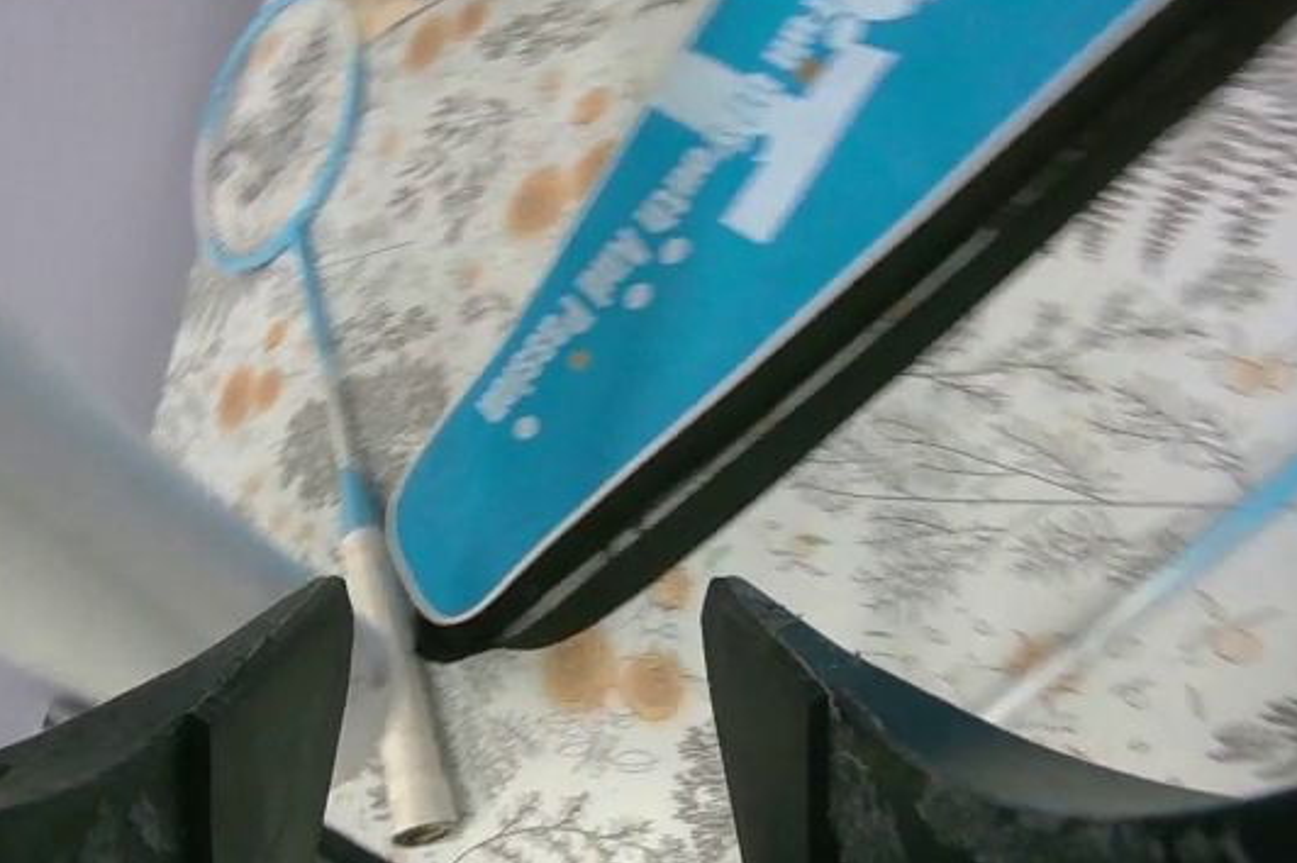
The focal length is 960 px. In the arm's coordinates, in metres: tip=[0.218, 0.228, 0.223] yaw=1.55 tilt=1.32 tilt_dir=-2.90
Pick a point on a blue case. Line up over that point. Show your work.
Blue case: at (920, 71)
Spot straight below the gripper: (1005, 707)
Error right in the picture ≈ 0.013 m, ignoring height (the point only appears left of the landing spot because of the viewpoint)
Error up in the picture ≈ 0.222 m
Picture right, in the arm's axes = (cos(yaw), sin(yaw)) = (cos(1.55), sin(1.55)) = (0.021, 1.000)
Picture up, in the arm's axes = (-sin(yaw), cos(yaw)) = (-1.000, 0.021)
Move = error right × picture right + error up × picture up = 0.013 × (0.021, 1.000) + 0.222 × (-1.000, 0.021) = (-0.222, 0.018) m
Target = tip + move = (0.218, 0.228) + (-0.222, 0.018) = (-0.004, 0.246) m
Distance to move = √((-0.222)² + 0.018²) = 0.223 m
Lined up before moving (within 0.02 m)? 0.223 ≥ 0.02, so no
